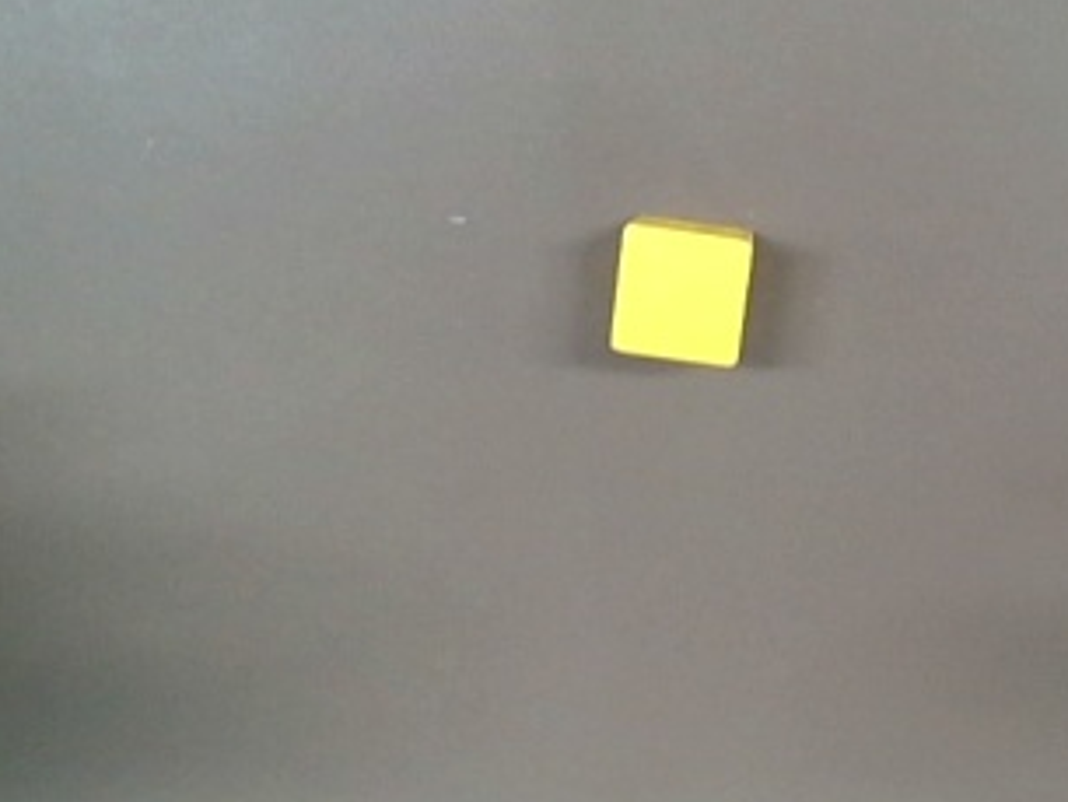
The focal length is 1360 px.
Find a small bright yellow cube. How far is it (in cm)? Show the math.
Location: (681, 274)
Endpoints: (673, 358), (690, 222)
Apparent size = sqrt((690 - 673)**2 + (358 - 222)**2) = 137 px
Actual size ~ 5.1 cm
Depth = focal length * actual size / apparent size = 1360 * 5.1 / 137 = 50.6 cm
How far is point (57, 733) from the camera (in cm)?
62.1
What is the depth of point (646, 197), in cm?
55.9
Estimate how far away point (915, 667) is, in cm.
60.1
